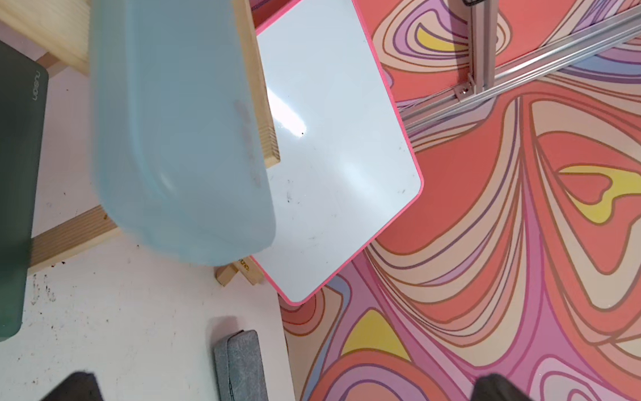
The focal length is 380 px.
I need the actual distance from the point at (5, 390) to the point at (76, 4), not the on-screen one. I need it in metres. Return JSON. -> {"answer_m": 0.256}
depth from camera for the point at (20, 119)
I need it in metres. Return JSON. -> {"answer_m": 0.252}
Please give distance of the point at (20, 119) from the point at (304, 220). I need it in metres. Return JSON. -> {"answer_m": 0.344}
